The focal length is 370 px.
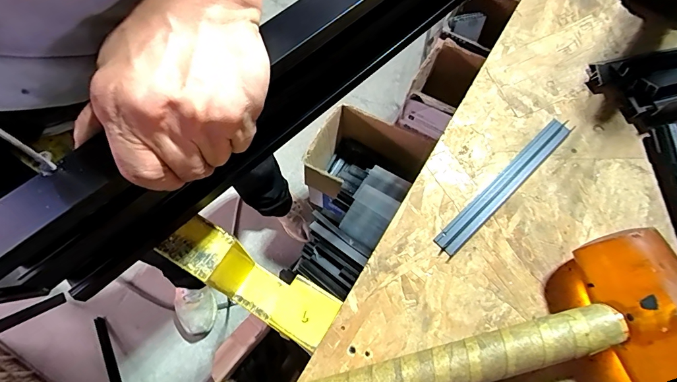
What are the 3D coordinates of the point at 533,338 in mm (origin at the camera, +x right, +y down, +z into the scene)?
(126, 95, 237)

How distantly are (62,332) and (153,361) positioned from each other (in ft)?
0.93

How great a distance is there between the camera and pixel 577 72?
14.67 inches

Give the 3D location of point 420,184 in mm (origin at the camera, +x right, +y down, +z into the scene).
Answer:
(71, -6, 323)

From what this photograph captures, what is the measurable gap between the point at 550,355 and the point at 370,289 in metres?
0.12

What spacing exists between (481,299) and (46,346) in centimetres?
128.1

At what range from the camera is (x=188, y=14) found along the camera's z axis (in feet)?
0.73

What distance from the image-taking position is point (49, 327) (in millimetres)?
1078

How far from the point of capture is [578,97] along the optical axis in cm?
36.2

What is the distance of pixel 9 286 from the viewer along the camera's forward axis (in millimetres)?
1081

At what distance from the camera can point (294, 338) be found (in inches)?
10.99

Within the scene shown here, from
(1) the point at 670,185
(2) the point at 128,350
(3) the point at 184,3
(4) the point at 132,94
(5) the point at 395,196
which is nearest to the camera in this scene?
(4) the point at 132,94

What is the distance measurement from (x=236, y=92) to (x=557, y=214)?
274 mm

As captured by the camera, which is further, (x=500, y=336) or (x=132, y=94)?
(x=500, y=336)

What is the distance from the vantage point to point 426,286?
0.29m

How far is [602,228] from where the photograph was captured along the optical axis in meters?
0.31

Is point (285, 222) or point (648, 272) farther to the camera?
point (285, 222)

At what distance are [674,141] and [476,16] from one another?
0.81m

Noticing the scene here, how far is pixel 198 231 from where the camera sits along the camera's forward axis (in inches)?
12.21

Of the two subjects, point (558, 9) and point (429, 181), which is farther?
point (558, 9)

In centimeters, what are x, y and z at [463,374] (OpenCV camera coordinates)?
(7.9, 11.5, 23.1)

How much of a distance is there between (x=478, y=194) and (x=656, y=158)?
166 mm

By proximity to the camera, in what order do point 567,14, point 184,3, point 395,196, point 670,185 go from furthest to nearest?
point 395,196 > point 567,14 > point 670,185 > point 184,3
